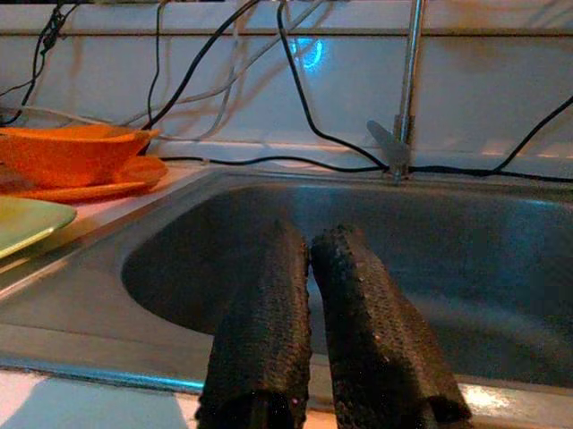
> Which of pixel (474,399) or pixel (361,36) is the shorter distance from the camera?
Pixel (474,399), I think.
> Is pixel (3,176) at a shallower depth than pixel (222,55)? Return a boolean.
True
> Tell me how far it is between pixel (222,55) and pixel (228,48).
I get 14 mm.
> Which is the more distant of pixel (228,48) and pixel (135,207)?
Pixel (228,48) is more distant.
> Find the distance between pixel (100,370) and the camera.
I'd estimate 126 mm.
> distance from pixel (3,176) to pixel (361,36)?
About 487 mm apart.
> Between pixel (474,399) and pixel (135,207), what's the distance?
Roughly 321 mm.
